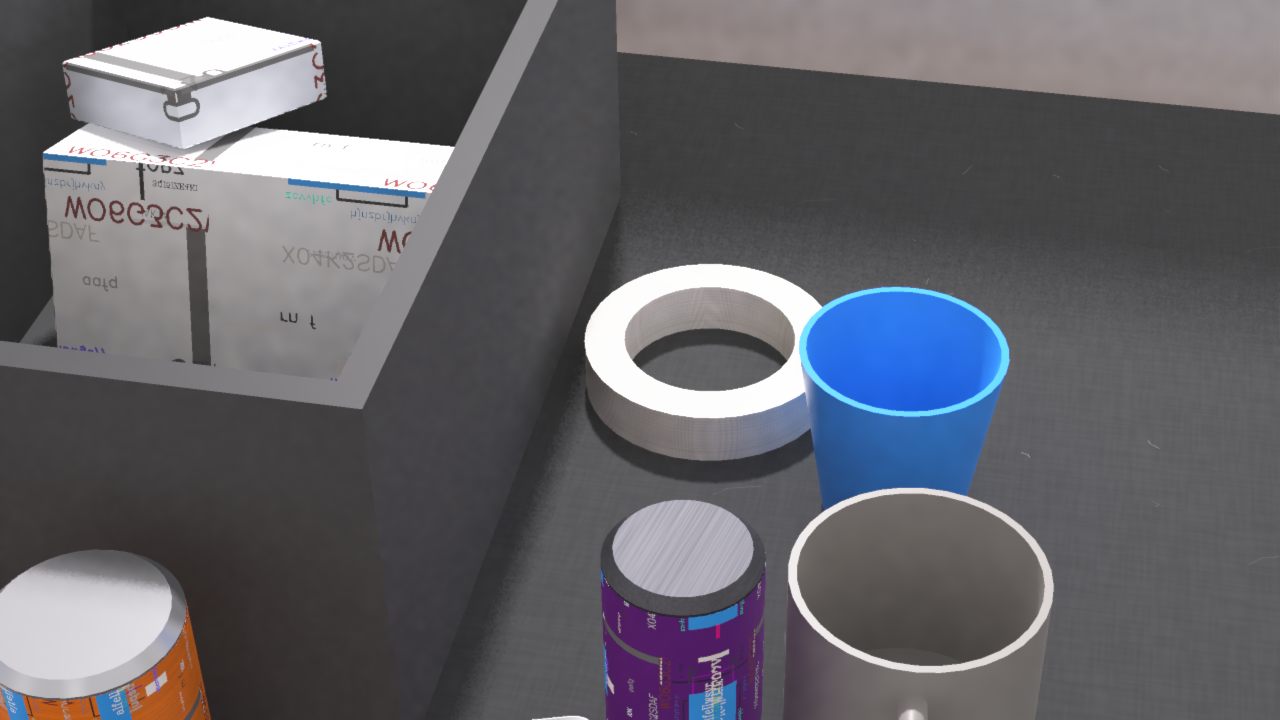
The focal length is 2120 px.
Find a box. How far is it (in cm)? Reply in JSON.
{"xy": [195, 81], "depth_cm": 90.8}
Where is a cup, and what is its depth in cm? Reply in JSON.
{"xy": [899, 373], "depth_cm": 88.7}
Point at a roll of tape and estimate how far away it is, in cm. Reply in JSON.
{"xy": [692, 412], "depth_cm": 90.0}
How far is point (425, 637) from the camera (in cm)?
78.8
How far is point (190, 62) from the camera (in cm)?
93.4
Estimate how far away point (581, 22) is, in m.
0.935
